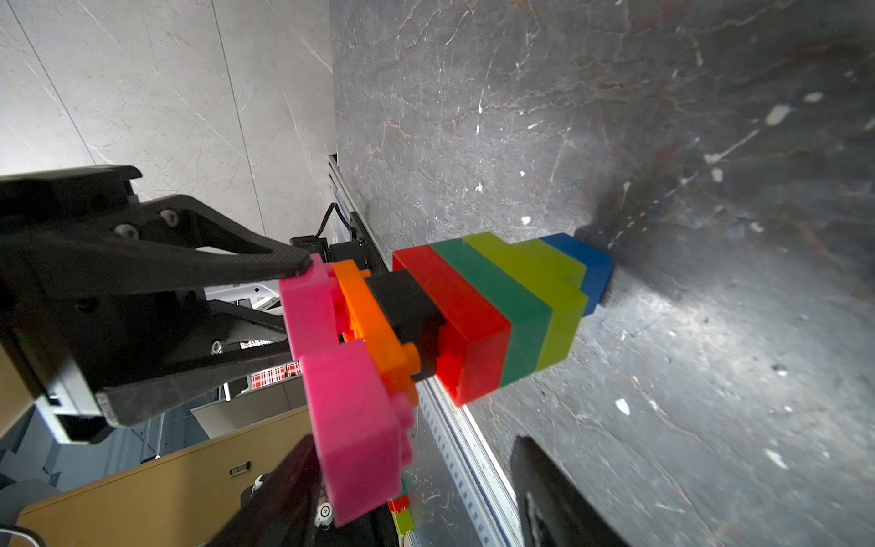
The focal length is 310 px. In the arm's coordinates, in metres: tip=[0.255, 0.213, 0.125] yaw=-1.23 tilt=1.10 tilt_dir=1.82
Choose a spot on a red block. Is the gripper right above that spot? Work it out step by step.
Red block: at (475, 333)
Where the gripper would land: (423, 449)
Offset right in the image ≈ -0.020 m, after correcting for the viewing angle (in raw pixels, the point is right of the landing spot)
Offset up in the image ≈ 0.020 m
Image right, in the arm's axes = (cos(yaw), sin(yaw)) = (cos(-1.23), sin(-1.23)) = (0.334, -0.942)
Image up, in the arm's axes = (-sin(yaw), cos(yaw)) = (0.942, 0.334)
Move = offset right · image right + offset up · image up = -0.020 · (0.334, -0.942) + 0.020 · (0.942, 0.334) = (0.012, 0.026) m
New position = tip + move = (0.255, 0.213) + (0.012, 0.026) = (0.267, 0.239) m
Distance to move = √(0.012² + 0.026²) = 0.029 m
Lined up (within 0.02 m)? 0.029 ≥ 0.02, so no
